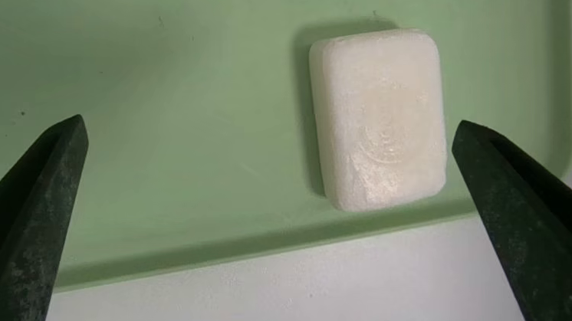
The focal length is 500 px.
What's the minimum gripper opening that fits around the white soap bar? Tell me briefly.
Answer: About 0.062 m, judging by the image.
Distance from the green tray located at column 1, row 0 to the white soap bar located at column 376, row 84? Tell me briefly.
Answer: Roughly 0.179 m.
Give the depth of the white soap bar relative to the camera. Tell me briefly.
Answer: Depth: 0.235 m.
